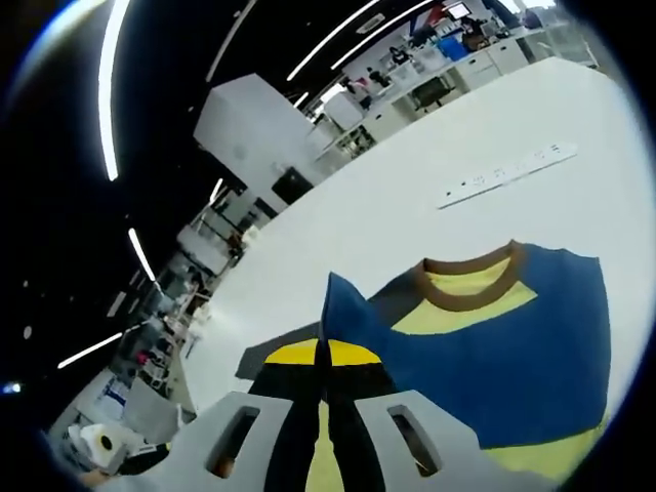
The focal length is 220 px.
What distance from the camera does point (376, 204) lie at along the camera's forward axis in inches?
19.79

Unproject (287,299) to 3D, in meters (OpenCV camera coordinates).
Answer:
(-0.088, 0.130, 0.516)

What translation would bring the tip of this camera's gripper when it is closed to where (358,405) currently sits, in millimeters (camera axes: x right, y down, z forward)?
(0, -2, -69)

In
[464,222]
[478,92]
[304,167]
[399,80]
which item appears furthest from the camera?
[304,167]

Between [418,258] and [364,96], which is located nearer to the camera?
[418,258]

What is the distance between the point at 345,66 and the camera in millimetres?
5128

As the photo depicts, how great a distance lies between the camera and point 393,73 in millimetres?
1482

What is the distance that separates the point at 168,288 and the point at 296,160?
556.1 cm

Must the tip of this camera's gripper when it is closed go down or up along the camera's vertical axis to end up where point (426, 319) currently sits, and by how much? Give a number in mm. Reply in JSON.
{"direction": "down", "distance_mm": 26}

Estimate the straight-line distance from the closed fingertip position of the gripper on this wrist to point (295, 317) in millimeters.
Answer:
326

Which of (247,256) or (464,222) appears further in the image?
(247,256)

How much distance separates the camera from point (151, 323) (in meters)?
4.773

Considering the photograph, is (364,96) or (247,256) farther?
(364,96)

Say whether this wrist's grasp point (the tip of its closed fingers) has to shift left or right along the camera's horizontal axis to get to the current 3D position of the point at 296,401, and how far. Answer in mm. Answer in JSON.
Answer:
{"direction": "left", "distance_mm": 20}

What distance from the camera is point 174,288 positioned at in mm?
5369

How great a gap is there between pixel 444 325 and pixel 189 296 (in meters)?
5.678

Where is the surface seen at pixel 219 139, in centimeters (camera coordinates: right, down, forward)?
(-156.2, -161.1, 272.6)

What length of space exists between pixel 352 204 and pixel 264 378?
581mm

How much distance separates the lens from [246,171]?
3.015 metres

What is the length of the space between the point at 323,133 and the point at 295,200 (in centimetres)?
92.1

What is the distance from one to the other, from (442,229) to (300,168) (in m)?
2.658

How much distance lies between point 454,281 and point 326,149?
8.053ft

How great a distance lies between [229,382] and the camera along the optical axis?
43.8 cm

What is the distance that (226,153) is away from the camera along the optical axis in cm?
287.9

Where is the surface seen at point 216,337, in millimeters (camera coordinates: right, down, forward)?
(-433, 370, 751)

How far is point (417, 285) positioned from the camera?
247 mm

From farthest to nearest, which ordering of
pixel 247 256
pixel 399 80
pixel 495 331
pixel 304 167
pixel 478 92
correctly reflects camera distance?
pixel 304 167 → pixel 399 80 → pixel 247 256 → pixel 478 92 → pixel 495 331
